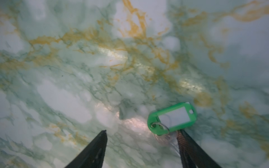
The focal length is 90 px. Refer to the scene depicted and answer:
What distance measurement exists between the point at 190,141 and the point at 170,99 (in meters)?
0.034

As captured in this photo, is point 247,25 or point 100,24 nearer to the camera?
point 247,25

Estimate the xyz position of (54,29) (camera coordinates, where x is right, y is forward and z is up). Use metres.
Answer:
(-0.095, 0.101, 0.053)

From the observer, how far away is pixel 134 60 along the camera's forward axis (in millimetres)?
90

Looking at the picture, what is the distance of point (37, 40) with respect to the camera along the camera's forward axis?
110 millimetres

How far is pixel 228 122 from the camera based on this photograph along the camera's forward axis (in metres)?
0.084

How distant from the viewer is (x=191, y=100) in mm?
87

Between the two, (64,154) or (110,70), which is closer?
(110,70)

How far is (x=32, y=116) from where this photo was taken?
145 millimetres

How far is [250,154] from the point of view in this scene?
0.087m

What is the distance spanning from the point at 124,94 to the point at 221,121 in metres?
0.094

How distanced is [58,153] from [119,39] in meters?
0.198

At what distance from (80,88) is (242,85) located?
0.157 meters

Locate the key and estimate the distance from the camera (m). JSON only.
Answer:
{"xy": [173, 116], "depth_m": 0.088}

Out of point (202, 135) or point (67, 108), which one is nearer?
point (202, 135)

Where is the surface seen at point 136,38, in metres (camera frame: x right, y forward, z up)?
(-0.005, 0.085, 0.036)

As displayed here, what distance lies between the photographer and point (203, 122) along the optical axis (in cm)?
8.9

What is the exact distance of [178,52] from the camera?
80 mm
